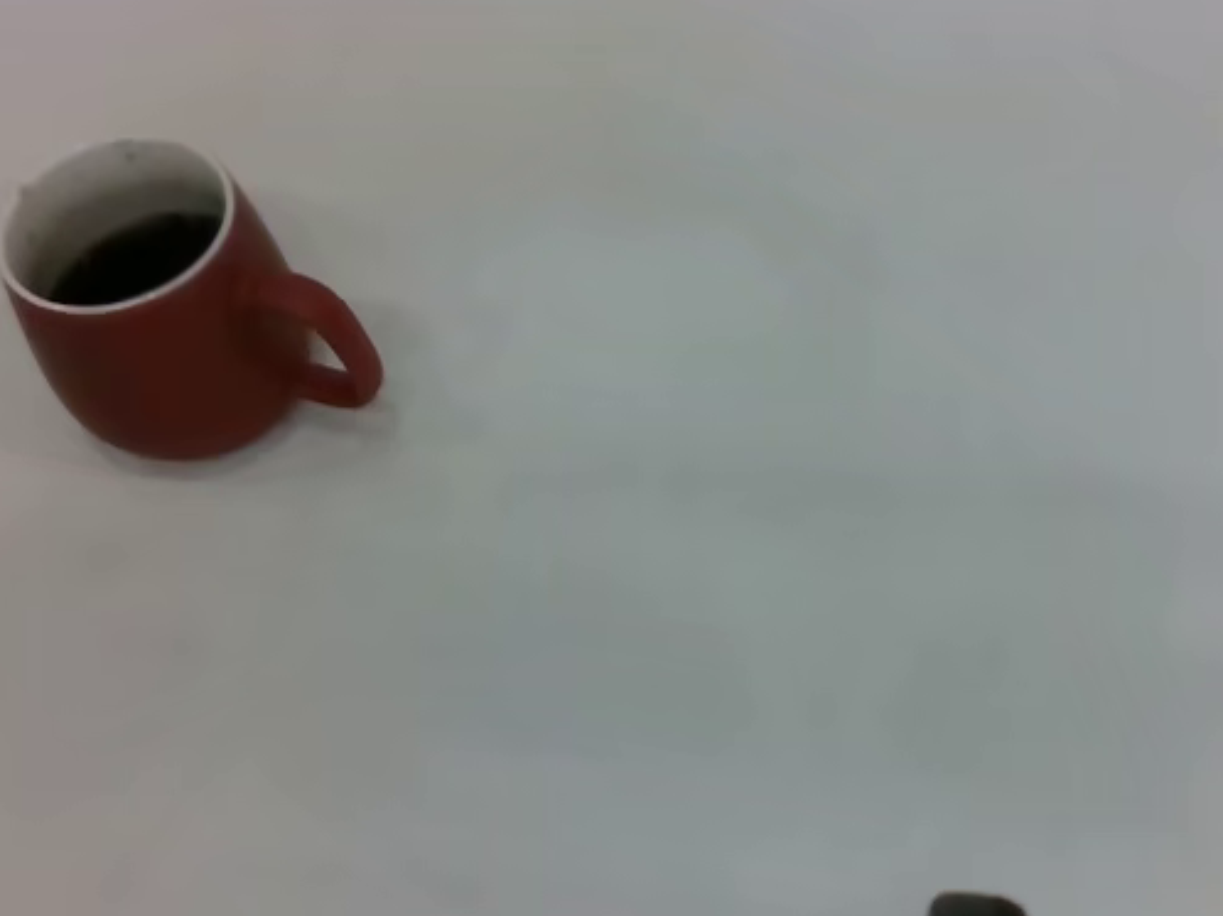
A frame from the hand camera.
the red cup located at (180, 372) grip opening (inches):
3.7
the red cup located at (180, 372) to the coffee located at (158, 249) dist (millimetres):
58
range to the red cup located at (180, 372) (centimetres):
52.6
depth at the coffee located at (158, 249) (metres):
0.552
